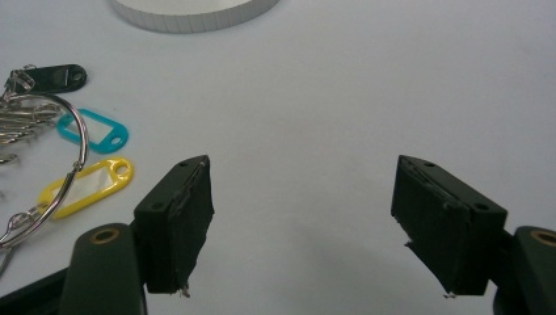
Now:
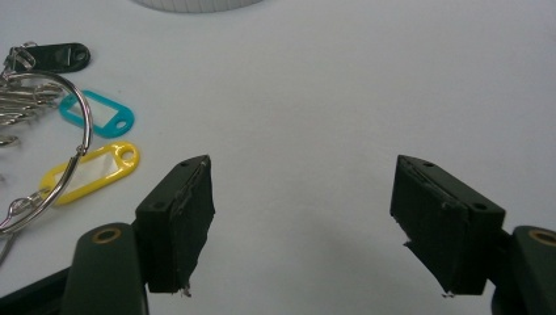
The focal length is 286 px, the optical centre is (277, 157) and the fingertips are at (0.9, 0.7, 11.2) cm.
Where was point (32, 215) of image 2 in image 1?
[30, 229]
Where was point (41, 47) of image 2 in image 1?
[39, 70]
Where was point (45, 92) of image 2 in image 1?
[43, 112]
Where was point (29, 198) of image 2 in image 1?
[28, 213]
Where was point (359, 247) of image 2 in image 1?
[352, 252]
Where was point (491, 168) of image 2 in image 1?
[468, 173]
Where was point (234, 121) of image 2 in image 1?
[224, 134]
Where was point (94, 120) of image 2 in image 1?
[90, 137]
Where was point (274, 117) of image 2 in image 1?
[264, 129]
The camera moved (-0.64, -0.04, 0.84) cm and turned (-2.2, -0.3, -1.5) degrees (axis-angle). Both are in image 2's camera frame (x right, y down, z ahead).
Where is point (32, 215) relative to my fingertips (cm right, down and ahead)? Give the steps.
Match in image 1: (30, 229)
Lens distortion: small
Without the rotation = (30, 229) rotated by (2.2, 0.3, 1.5) degrees = (33, 211)
Disparity in y = 211 − 215 = -4 px, too small to triangulate
Depth ≈ 13.1 cm
Right of the camera ≈ -11.4 cm
Down from the camera ≈ 2.7 cm
From the fingertips = (right, down, depth) − fingertips = (-11.4, 2.7, 13.1) − (0.9, 0.7, 11.2) = (-12.3, 2.0, 1.9) cm
Between the fingers? no
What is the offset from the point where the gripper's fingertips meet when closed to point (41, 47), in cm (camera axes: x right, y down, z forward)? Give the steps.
Match in image 1: (39, 70)
Lens distortion: small
Without the rotation = (39, 70) rotated by (2.2, 0.3, 1.5) degrees = (41, 52)
Disparity in y = 52 − 47 = 5 px, too small to triangulate
Depth ≈ 18.7 cm
Right of the camera ≈ -15.6 cm
Down from the camera ≈ -7.2 cm
From the fingertips = (right, down, depth) − fingertips = (-15.6, -7.2, 18.7) − (0.9, 0.7, 11.2) = (-16.5, -7.9, 7.5) cm
Between the fingers? no
